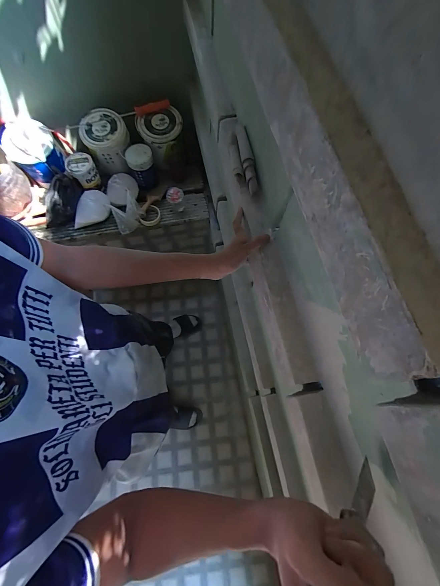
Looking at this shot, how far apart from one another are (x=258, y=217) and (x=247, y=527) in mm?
472

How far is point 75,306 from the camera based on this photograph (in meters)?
0.436

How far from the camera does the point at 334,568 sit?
172 millimetres

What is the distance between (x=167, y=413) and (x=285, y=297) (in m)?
0.348

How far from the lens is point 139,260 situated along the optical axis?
0.480 m

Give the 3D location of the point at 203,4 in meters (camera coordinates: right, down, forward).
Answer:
(-0.046, -0.813, 0.749)

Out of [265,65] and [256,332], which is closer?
[265,65]

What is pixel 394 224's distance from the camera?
194mm

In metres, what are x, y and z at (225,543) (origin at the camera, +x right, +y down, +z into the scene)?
(0.006, 0.247, 0.261)

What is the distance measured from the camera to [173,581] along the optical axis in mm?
1194

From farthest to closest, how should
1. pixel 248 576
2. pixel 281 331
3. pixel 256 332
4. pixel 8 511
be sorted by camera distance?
pixel 248 576
pixel 256 332
pixel 281 331
pixel 8 511

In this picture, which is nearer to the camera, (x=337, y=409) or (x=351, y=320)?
(x=351, y=320)

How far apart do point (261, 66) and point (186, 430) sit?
4.956 feet

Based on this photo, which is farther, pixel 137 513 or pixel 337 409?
pixel 337 409

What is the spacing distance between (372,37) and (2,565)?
0.483m

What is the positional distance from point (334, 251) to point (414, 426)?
0.478 feet

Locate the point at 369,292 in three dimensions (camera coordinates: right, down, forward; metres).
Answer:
(0.115, 0.000, 0.205)

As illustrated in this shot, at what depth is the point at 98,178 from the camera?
1102 millimetres

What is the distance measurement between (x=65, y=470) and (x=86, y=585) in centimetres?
10.2

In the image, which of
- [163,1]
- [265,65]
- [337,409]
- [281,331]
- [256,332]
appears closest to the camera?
[265,65]

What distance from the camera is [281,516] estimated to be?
223 millimetres

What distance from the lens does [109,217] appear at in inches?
43.30

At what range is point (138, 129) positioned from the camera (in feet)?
3.473
